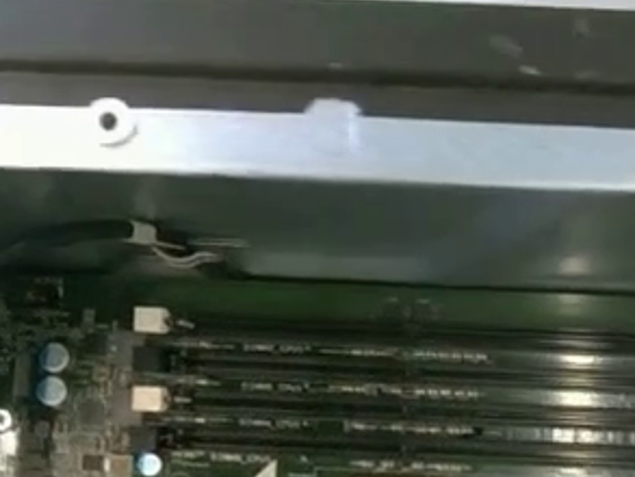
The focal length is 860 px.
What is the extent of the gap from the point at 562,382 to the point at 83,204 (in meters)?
0.141

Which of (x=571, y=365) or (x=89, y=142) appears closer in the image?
(x=89, y=142)

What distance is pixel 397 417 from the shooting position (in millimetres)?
233

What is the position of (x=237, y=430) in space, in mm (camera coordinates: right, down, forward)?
(-22, 52, 228)

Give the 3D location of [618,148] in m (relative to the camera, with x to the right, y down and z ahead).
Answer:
(0.030, -0.009, 0.094)

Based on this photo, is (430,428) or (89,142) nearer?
(89,142)

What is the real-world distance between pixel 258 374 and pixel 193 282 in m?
0.030

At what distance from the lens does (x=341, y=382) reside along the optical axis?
0.233 m

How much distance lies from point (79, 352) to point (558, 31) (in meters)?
0.169

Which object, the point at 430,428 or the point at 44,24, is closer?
the point at 44,24

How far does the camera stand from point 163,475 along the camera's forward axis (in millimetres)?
225

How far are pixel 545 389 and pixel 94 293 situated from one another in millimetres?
125

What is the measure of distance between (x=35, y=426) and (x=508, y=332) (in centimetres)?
13.1

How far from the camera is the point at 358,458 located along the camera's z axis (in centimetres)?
23.1

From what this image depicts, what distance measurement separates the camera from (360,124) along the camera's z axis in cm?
9.2

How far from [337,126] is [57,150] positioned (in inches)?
1.14

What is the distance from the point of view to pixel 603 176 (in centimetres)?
9.3

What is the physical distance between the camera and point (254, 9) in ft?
0.298

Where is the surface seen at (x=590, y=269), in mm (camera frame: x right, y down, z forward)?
(66, 8, 221)

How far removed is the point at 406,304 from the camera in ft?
0.781

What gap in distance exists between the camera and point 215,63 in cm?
9.0
